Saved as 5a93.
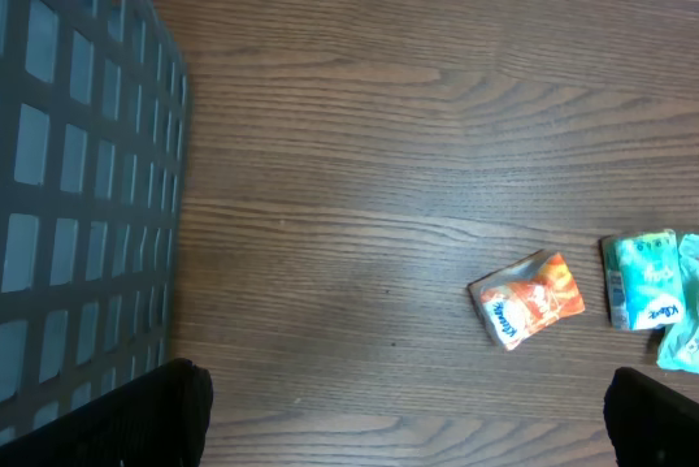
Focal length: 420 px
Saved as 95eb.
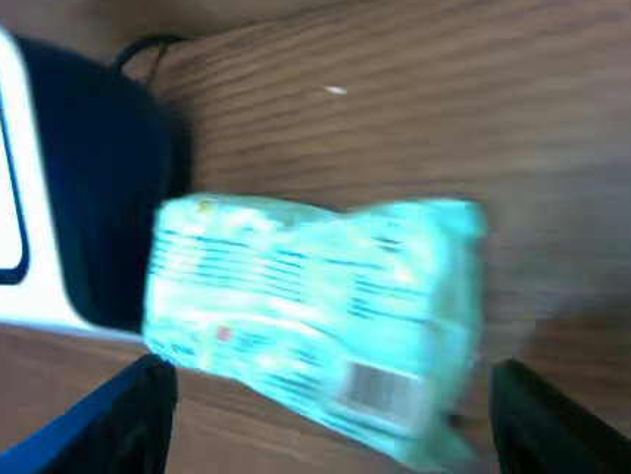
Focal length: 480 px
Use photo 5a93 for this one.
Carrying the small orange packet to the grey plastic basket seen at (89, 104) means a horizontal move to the left in the frame.
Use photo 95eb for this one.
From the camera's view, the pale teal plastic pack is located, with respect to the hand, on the left.
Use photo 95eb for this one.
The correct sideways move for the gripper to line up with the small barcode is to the right.
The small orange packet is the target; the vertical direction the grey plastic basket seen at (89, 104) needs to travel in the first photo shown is down.
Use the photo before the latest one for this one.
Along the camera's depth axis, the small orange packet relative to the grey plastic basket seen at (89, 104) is farther.
